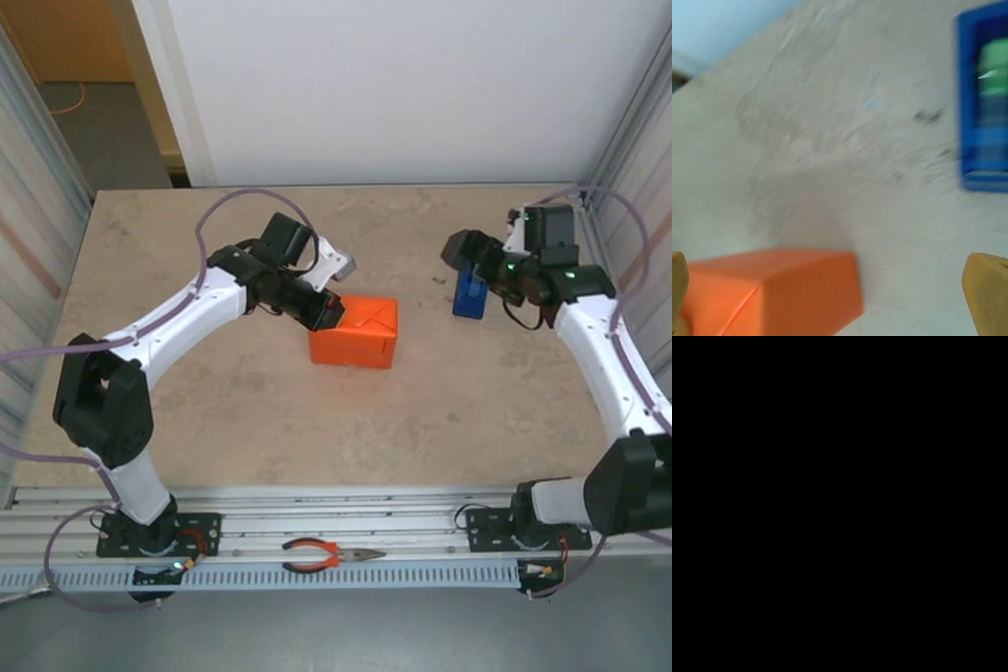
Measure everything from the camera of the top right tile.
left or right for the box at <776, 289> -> left
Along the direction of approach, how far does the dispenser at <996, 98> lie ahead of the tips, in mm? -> 150 mm
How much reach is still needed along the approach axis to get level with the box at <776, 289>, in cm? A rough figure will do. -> 8 cm
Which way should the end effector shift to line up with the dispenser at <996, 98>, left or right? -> right
